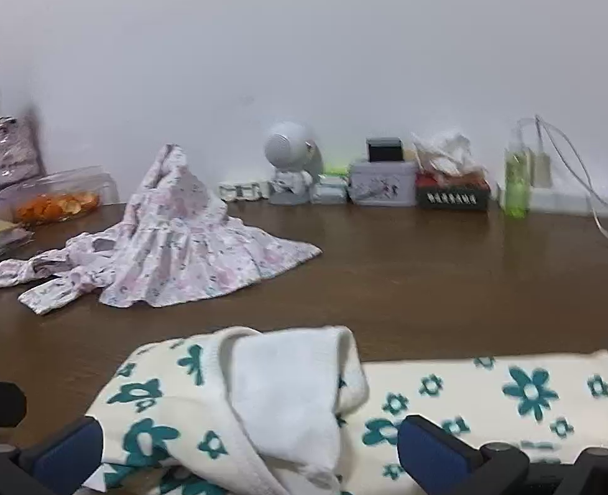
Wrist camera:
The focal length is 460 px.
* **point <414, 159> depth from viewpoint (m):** 0.701
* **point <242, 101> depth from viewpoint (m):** 0.788
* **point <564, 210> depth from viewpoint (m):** 0.618
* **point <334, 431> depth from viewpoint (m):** 0.194
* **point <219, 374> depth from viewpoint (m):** 0.220
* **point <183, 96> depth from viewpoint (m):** 0.817
